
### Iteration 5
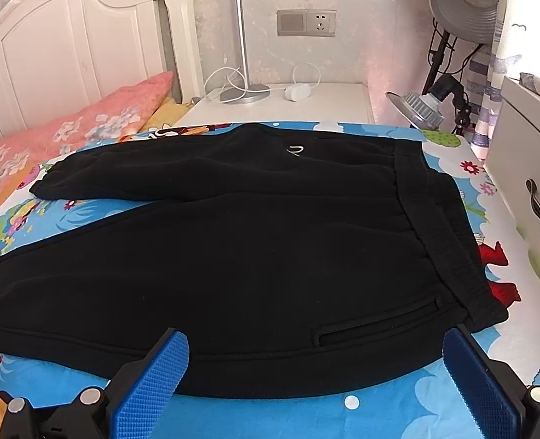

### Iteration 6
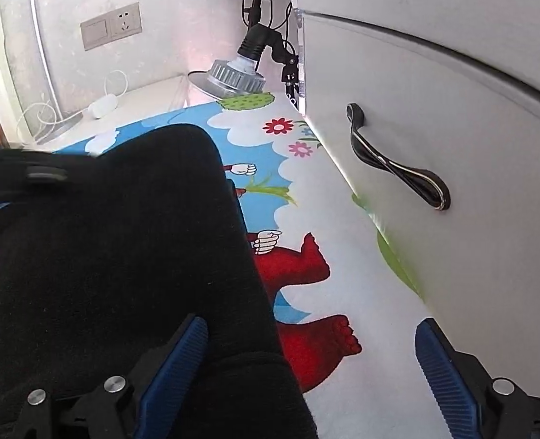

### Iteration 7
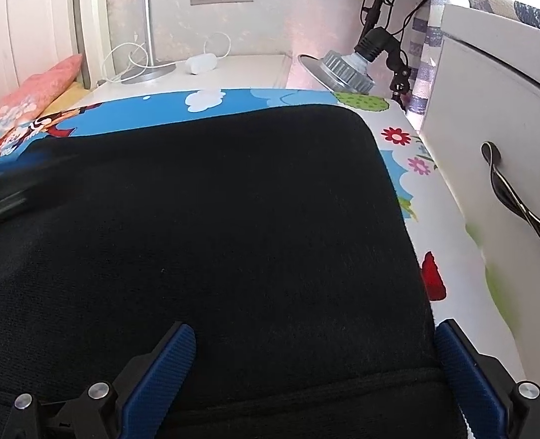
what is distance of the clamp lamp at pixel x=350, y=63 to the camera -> 50.6 cm.
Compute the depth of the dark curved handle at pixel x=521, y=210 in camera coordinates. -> 14.0 cm.
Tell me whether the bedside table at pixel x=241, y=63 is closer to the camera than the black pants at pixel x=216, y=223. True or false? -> False.
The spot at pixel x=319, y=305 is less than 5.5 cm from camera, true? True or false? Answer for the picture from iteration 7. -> False.
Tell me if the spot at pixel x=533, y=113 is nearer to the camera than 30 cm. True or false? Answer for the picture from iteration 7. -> True.
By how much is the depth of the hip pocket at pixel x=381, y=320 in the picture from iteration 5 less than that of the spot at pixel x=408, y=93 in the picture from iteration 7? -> 26.2 cm.
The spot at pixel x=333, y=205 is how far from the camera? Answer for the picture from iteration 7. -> 14.5 cm.
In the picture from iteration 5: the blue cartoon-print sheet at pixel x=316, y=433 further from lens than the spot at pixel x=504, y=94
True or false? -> False.
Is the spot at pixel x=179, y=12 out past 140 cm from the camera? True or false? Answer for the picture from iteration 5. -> False.
